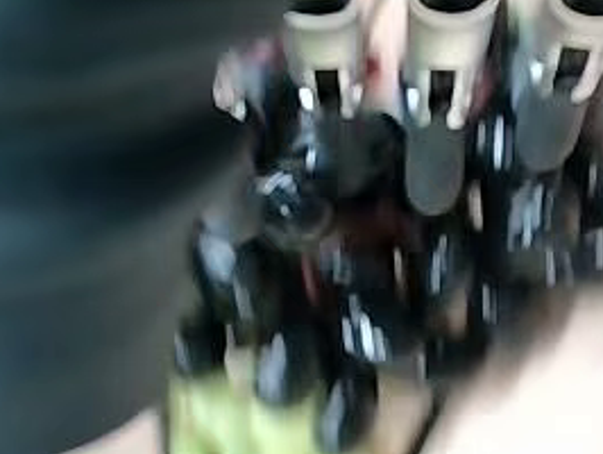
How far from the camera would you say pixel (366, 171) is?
About 19 cm
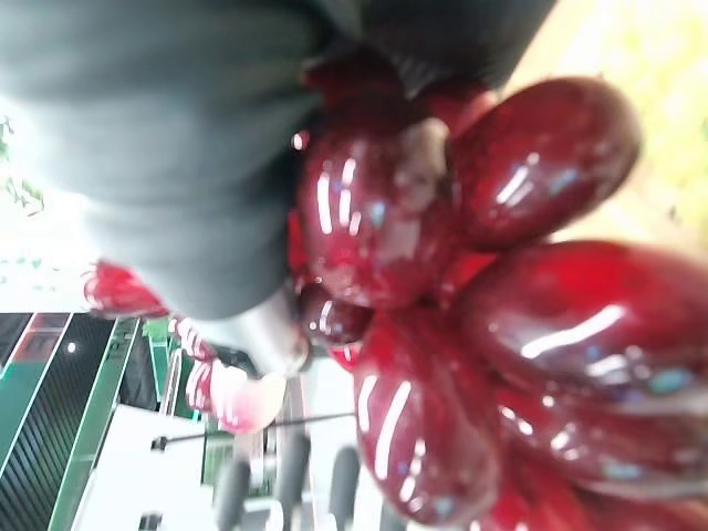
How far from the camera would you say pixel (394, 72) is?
About 7 cm
